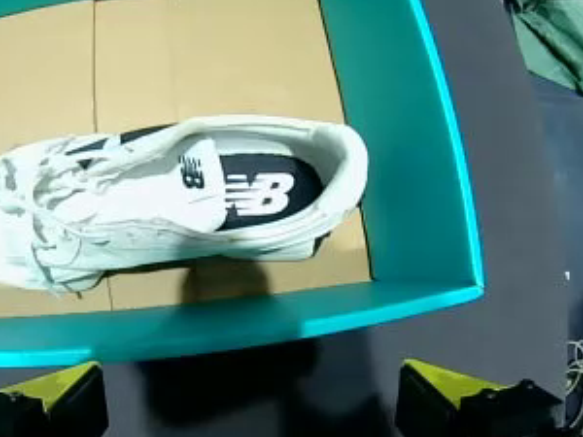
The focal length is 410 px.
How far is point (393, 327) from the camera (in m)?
0.337
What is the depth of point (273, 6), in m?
0.346
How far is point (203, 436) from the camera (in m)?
0.300
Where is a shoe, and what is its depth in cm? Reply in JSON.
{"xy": [249, 187], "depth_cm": 27.5}
